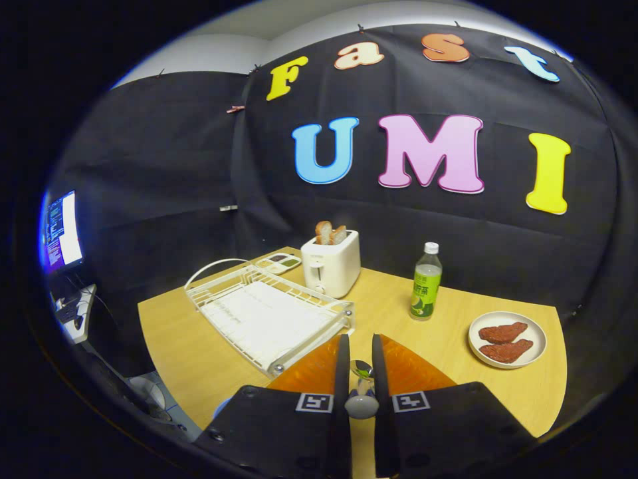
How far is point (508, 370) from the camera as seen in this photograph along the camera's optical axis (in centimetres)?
20.6

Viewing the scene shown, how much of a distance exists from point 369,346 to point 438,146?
647 mm

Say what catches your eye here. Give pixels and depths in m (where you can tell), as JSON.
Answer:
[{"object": "white boxy toaster", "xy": [331, 266], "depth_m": 0.534}, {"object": "spoon", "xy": [361, 392]}, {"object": "dish rack", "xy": [268, 316], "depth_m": 0.508}, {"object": "small square black-and-white marker", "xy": [314, 402], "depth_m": 0.058}, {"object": "clear plastic bottle", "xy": [426, 283]}, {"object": "round pale plate", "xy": [532, 336], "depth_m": 0.242}]

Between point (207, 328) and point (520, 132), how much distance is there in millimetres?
1091

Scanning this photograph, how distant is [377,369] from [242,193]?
47.32 inches

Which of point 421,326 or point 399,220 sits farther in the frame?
point 399,220

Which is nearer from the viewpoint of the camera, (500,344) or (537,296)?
(500,344)

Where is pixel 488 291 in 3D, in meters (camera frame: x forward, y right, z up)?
(0.543, 0.552, -0.197)

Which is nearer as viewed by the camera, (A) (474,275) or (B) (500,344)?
(B) (500,344)

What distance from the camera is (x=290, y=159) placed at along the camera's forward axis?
0.89 meters

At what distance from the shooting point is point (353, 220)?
78.0cm

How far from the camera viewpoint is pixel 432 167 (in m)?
0.56

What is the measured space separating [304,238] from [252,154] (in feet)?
1.96

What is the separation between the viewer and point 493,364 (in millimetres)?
228

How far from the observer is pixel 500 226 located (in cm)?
48.1

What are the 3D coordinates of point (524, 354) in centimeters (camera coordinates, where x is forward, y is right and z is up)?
(21.3, 38.1, -26.1)

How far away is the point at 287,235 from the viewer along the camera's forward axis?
103.1cm

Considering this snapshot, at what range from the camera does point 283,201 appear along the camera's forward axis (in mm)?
979
